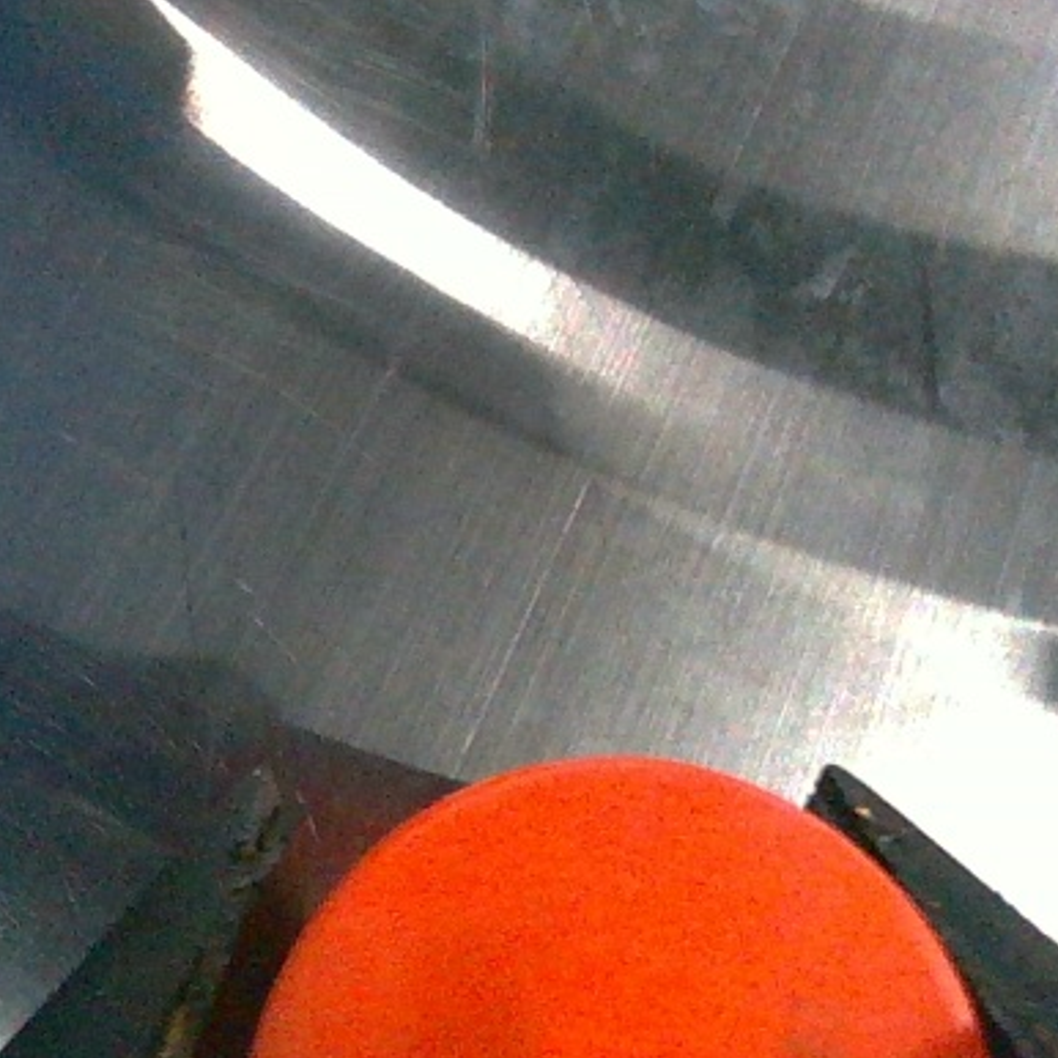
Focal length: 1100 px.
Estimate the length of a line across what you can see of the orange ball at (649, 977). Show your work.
Physical size ≈ 4.5 cm
Opposite edges: (280, 977), (957, 977)
Apparent size = 957 − 280 = 677 px
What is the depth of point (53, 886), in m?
0.123
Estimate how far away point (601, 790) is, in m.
0.076
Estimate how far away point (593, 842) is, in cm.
7.3
